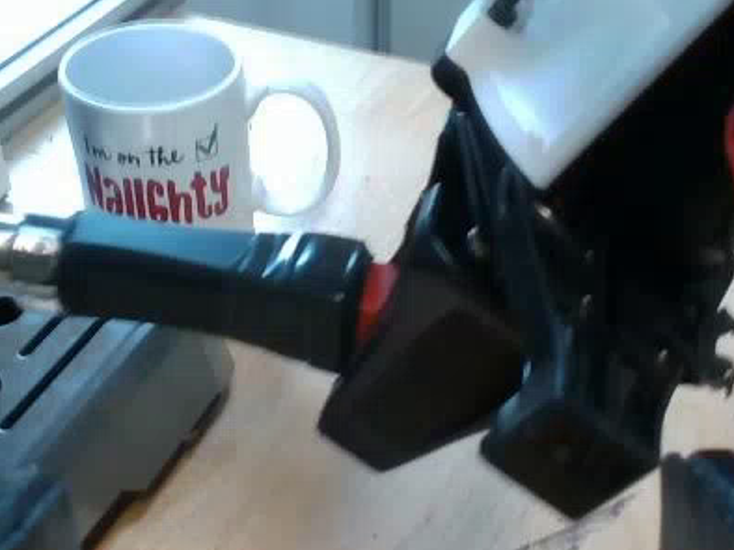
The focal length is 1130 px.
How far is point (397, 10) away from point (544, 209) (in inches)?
51.43

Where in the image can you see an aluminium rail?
(84,23)

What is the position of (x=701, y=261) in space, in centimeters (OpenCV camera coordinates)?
(6.2, -0.2, 21.3)

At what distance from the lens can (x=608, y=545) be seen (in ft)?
1.36

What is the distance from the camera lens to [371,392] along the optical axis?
9.67 inches

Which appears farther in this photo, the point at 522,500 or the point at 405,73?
the point at 405,73

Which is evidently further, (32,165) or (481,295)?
(32,165)

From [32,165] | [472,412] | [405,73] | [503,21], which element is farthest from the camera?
[405,73]

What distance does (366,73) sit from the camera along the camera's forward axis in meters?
0.69

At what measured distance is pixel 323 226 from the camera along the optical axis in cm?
56.9

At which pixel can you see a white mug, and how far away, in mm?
(168, 125), 479 mm

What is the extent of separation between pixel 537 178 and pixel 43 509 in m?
0.12

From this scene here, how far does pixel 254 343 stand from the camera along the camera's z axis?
26.1 centimetres

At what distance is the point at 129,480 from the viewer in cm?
40.3

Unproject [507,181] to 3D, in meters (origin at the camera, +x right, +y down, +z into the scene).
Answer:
(0.026, -0.017, 0.207)

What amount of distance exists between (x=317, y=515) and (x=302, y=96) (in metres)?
0.20

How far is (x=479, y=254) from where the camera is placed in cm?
21.8

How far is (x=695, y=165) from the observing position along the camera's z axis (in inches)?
7.87

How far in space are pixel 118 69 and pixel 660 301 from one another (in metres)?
0.38
